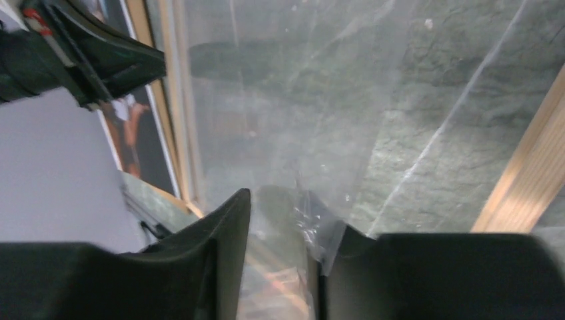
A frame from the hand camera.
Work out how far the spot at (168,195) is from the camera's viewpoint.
510mm.

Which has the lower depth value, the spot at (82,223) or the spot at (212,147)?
The spot at (212,147).

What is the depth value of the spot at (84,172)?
653mm.

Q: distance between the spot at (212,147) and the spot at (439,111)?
257mm.

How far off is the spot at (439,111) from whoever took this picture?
162mm.

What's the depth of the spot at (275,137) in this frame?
264mm.

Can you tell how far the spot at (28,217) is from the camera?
596mm.

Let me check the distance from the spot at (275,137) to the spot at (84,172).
598mm.

